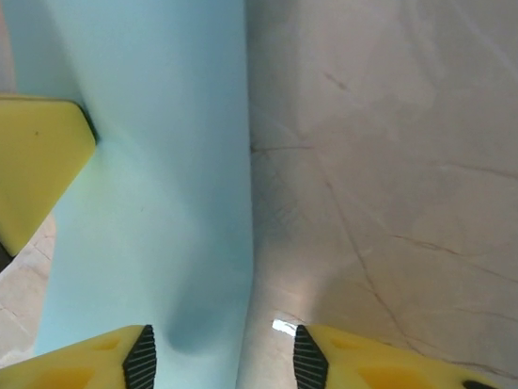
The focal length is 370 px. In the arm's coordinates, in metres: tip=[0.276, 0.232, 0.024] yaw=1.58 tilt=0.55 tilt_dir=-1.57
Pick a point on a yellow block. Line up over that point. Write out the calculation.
Yellow block: at (14, 150)
Spot straight below the gripper: (252, 307)
Gap right in the picture ≈ -0.046 m
Gap up in the picture ≈ 0.047 m
Picture right, in the arm's axes = (cos(yaw), sin(yaw)) = (cos(1.58), sin(1.58)) = (-0.009, 1.000)
Picture up, in the arm's axes = (-sin(yaw), cos(yaw)) = (-1.000, -0.009)
Move = gap right × picture right + gap up × picture up = -0.046 × (-0.009, 1.000) + 0.047 × (-1.000, -0.009) = (-0.047, -0.046) m
New position = tip + move = (0.276, 0.232) + (-0.047, -0.046) = (0.229, 0.186) m
Distance to move = √((-0.047)² + (-0.046)²) = 0.066 m
Lined up before moving (within 0.02 m)? 0.066 ≥ 0.02, so no
